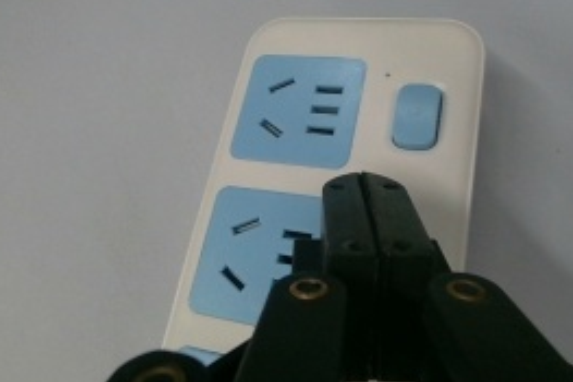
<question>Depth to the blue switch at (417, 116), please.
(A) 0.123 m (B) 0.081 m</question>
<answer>A</answer>
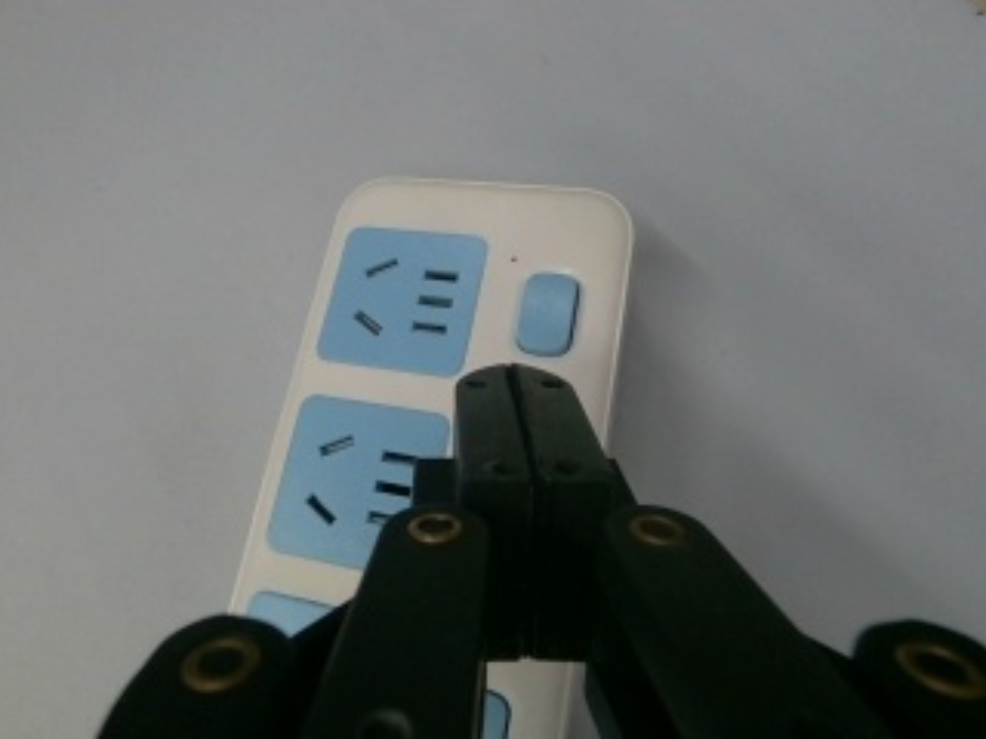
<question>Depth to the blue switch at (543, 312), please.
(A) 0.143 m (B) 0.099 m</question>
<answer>A</answer>
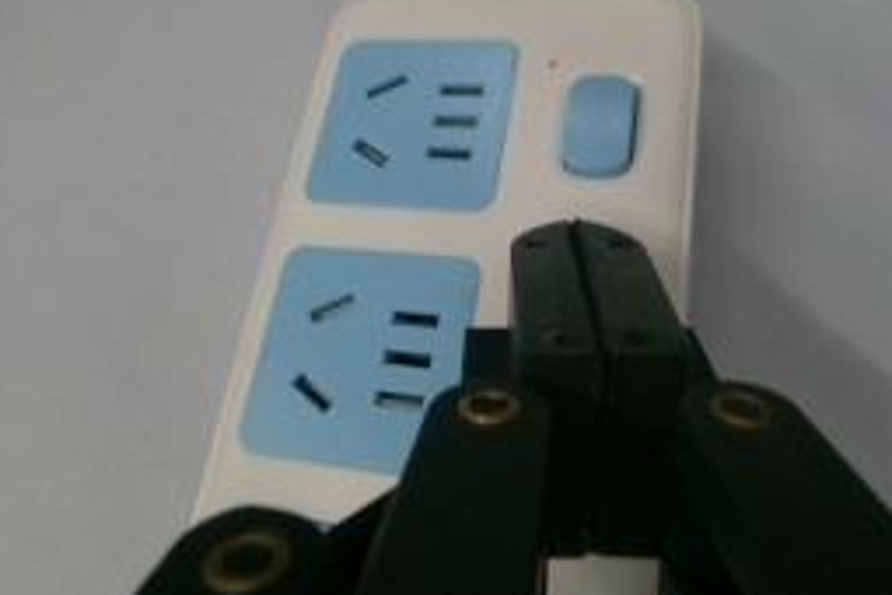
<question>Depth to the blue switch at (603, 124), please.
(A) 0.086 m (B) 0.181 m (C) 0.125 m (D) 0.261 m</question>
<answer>C</answer>
